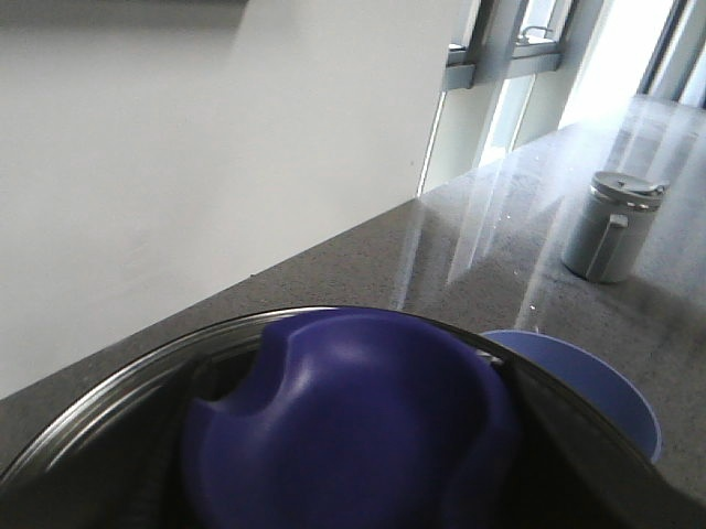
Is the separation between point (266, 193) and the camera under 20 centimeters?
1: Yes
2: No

2

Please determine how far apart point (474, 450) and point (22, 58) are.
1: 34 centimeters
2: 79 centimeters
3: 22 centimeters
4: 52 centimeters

1

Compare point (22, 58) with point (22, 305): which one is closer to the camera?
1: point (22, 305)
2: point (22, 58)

2

